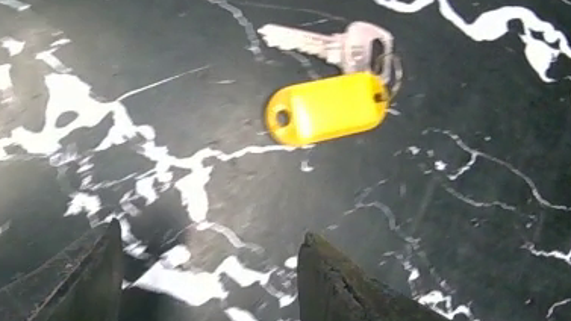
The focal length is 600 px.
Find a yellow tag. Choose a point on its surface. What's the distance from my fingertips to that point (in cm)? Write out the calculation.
Where the fingertips would meet: at (203, 241), depth ~ 14.9 cm
Yellow tag: at (333, 108), depth ~ 21.7 cm
Forward = object depth - fingertip depth = 21.7 - 14.9 = 6.8 cm
Right of the fingertips ~ 4.7 cm
Down from the fingertips ~ -4.0 cm
Total distance = sqrt(forward**2 + right**2 + down**2) = sqrt(6.8**2 + 4.7**2 + (-4.0)**2) = 9.2 cm
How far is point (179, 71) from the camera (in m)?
0.207
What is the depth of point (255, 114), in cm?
21.4
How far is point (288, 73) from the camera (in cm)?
21.8
